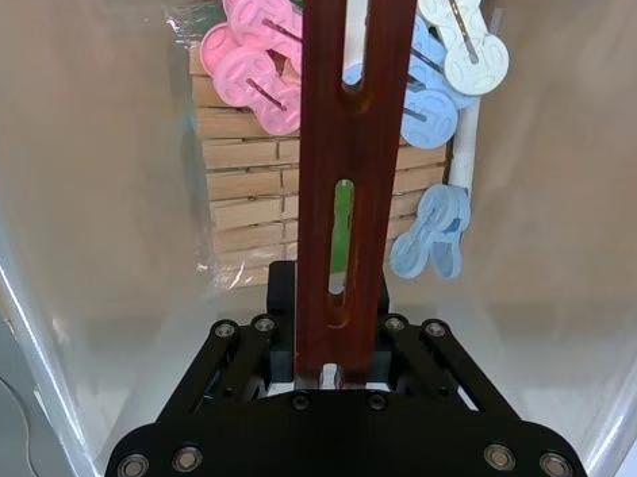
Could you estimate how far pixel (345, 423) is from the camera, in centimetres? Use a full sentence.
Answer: The estimated depth of pixel (345, 423) from the camera is 11.9 centimetres.
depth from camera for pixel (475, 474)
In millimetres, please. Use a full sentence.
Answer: The distance from the camera to pixel (475, 474) is 108 millimetres.
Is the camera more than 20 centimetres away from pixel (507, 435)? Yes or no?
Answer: no
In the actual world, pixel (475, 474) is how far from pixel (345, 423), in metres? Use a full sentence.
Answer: The vector from pixel (475, 474) to pixel (345, 423) has a length of 0.028 metres.
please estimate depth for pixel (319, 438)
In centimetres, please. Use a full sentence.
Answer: Pixel (319, 438) sits 11.5 centimetres from the camera.
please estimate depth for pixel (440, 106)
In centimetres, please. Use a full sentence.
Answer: Pixel (440, 106) has a depth from the camera of 22.0 centimetres.
